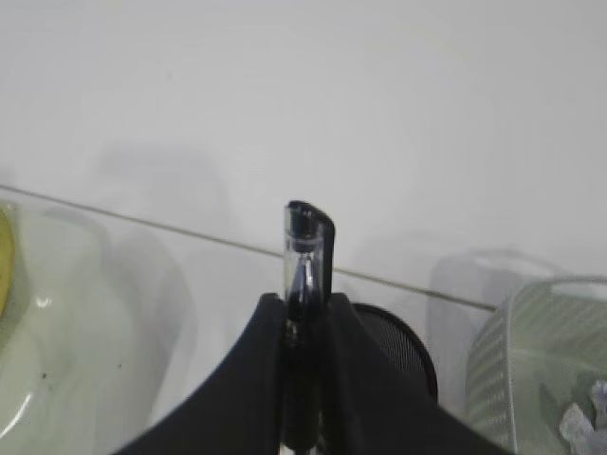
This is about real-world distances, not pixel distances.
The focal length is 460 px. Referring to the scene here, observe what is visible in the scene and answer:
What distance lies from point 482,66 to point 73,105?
43.9cm

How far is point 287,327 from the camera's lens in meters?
0.105

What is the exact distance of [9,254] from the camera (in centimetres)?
32.8

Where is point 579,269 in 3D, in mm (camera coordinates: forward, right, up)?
(420, 245, -54)

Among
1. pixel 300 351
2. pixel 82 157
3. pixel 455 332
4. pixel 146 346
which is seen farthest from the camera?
pixel 82 157

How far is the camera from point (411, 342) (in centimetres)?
26.6

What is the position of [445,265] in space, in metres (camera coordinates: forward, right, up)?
(0.406, 0.122, -0.050)

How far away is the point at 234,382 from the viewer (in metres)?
0.078

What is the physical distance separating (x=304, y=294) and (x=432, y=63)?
48.6cm

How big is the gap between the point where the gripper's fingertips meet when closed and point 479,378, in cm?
24.9

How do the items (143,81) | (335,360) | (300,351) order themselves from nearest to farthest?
(335,360) < (300,351) < (143,81)

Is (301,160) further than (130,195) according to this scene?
Yes

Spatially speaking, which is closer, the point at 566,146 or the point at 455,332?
the point at 455,332

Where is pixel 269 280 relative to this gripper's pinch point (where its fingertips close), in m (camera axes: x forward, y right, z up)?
(0.259, -0.028, -0.033)

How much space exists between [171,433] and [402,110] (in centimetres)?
46.6

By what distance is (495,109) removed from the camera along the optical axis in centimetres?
50.8

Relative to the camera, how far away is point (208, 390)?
76mm

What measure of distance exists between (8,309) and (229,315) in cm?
15.7

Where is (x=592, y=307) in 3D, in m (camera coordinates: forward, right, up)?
(0.327, 0.200, -0.069)

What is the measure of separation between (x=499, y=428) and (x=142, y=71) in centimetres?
43.6

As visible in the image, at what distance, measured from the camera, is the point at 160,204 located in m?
0.405

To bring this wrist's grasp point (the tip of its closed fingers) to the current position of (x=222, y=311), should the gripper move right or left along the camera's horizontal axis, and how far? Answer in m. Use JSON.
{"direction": "left", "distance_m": 0.063}

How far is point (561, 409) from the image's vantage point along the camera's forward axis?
34.9cm

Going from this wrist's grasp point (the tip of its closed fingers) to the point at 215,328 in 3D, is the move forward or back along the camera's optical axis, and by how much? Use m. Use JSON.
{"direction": "forward", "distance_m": 0.233}

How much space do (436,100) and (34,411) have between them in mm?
453

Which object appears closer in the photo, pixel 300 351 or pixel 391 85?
pixel 300 351

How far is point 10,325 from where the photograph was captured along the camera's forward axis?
0.335 metres
